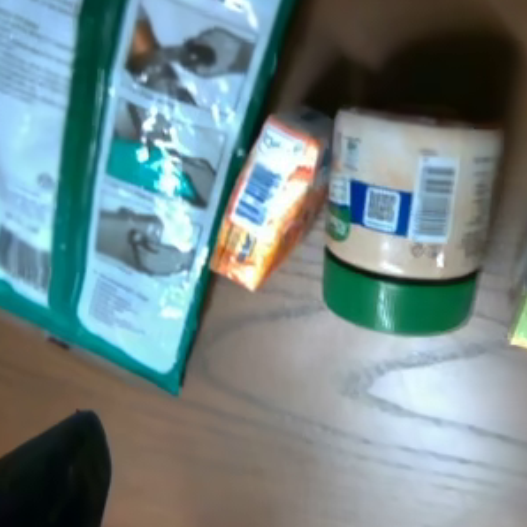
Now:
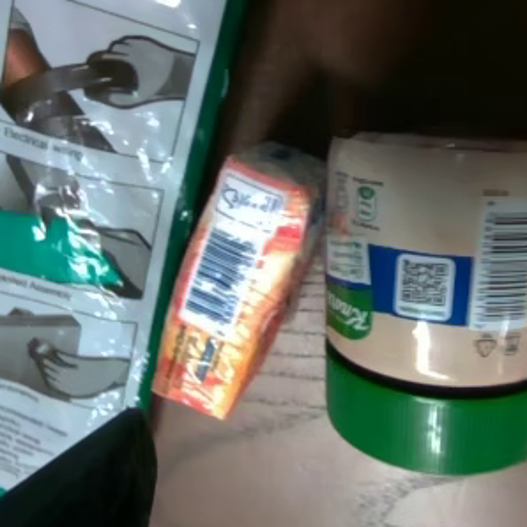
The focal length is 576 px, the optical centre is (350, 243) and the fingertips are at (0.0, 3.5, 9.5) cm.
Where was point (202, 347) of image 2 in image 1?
[243, 240]
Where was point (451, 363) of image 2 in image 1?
[397, 260]
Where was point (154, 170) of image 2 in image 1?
[222, 120]
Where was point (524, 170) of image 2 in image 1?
[450, 140]
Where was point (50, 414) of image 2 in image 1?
[138, 284]
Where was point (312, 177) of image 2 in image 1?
[325, 133]
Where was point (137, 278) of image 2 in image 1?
[204, 193]
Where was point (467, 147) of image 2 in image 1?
[416, 122]
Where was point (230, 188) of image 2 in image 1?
[269, 136]
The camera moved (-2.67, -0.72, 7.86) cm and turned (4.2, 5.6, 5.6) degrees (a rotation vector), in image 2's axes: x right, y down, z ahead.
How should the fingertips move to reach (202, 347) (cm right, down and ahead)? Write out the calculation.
Same point in image 1: (243, 240)
Lens distortion: small
Corrected for the turn = (243, 240) rotated by (-4.2, -5.6, -5.6) degrees = (185, 296)
Disparity in y = 296 - 347 = -51 px
Pixels from centre = 296 - 243 = 53 px
Depth = (focal length * move down - pixels from centre * move ahead) / disparity = (576 * (-0.72) - 53 * 7.86) / (-51) = (-414.72 - 416.58) / (-51) = -831.3 / (-51) = 16.3 cm
Right of the camera = (x - centre x) * depth / focal length = (202 - 350) * 16.3 / 576 = -4.2 cm
Down from the camera = (y - centre y) * depth / focal length = (347 - 243) * 16.3 / 576 = 2.9 cm
From the fingertips = (right, down, depth) - fingertips = (-4.2, 2.9, 16.3) - (0.0, 3.5, 9.5) = (-4.2, -0.6, 6.8) cm
Between the fingers? no
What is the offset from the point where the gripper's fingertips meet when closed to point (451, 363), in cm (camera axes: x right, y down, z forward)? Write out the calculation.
Same point in image 1: (397, 260)
Lens distortion: small
Corrected for the turn = (397, 260) rotated by (-4.2, -5.6, -5.6) degrees = (344, 300)
Disparity in x = 344 - 451 = -107 px
Pixels from centre = 344 - 350 = -6 px
Depth = (focal length * move right - pixels from centre * move ahead) / disparity = (576 * (-2.67) - (-6) * 7.86) / (-107) = (-1537.92 - (-47.16)) / (-107) = -1490.76 / (-107) = 13.9 cm
Right of the camera = (x - centre x) * depth / focal length = (451 - 350) * 13.9 / 576 = 2.4 cm
Down from the camera = (y - centre y) * depth / focal length = (363 - 243) * 13.9 / 576 = 2.9 cm
From the fingertips = (right, down, depth) - fingertips = (2.4, 2.9, 13.9) - (0.0, 3.5, 9.5) = (2.4, -0.6, 4.4) cm
Between the fingers? no
